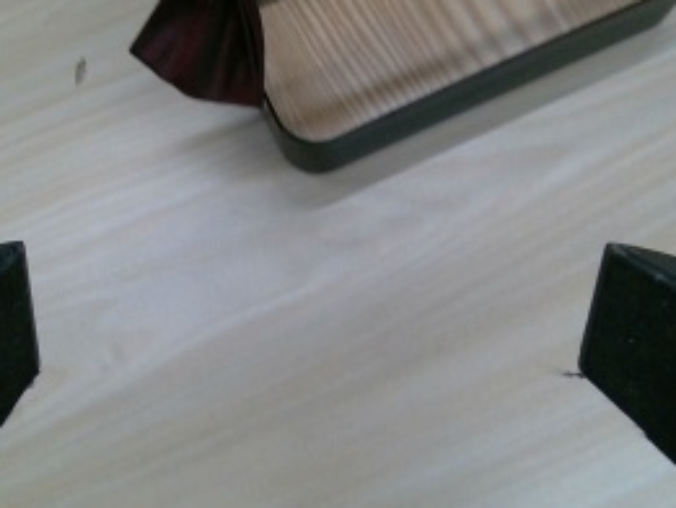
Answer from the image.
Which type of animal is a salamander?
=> A salamander is an amphibian.
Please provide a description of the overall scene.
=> The photograph looks down on a pale, wood-grained surface, with a black gripper finger at each side of the frame. At the top, a flat wood-grained object with a dark rim and a rounded corner lies beside a dark reddish, folded item. The middle of the surface is largely empty.
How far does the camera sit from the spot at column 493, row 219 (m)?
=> 0.253
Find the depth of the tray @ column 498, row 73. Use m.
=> 0.249
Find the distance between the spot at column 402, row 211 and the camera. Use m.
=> 0.254
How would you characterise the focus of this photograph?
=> Somewhat soft and slightly blurred.
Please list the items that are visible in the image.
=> A wood-grained object with a dark rim, a dark reddish item with folds, two black gripper fingers and a pale wood-grained surface are visible.
